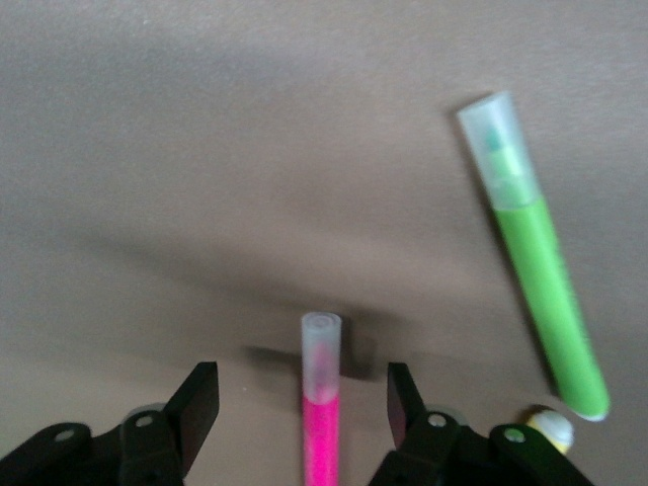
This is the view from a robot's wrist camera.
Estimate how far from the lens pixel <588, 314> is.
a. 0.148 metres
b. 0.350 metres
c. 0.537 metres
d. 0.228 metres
a
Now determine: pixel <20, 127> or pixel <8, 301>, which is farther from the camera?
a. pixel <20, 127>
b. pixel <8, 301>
b
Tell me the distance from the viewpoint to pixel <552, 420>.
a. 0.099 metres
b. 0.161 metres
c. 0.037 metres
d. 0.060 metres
b
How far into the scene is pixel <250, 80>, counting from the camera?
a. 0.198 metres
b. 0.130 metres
b
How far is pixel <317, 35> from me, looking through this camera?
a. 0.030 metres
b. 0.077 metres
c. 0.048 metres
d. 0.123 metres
d
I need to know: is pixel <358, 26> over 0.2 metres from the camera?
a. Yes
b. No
b
